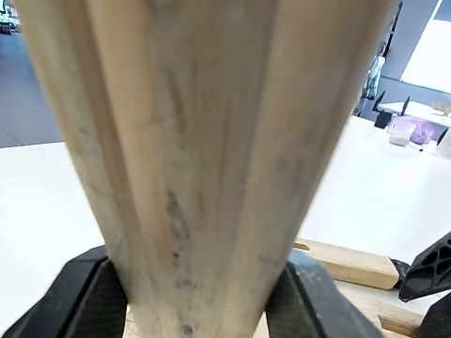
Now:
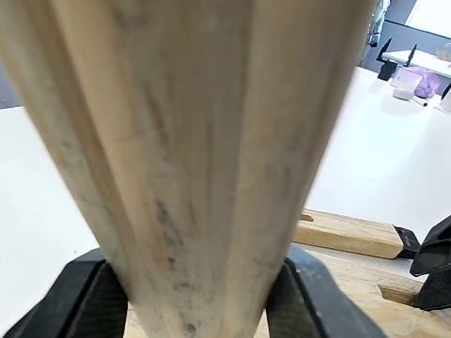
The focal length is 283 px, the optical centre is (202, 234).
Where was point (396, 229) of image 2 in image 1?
[392, 261]
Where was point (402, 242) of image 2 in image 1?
[398, 273]
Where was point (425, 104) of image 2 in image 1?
[421, 150]
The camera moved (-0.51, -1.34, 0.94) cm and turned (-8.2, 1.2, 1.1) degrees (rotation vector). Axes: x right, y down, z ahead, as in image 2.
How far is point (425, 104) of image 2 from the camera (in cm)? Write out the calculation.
In image 1: (421, 150)
Lens distortion: small
Without the rotation = (421, 150) rotated by (8.2, -1.2, -1.1) degrees = (421, 101)
Disparity in x = 421 - 425 = -4 px, too small to triangulate
Depth ~ 78.3 cm
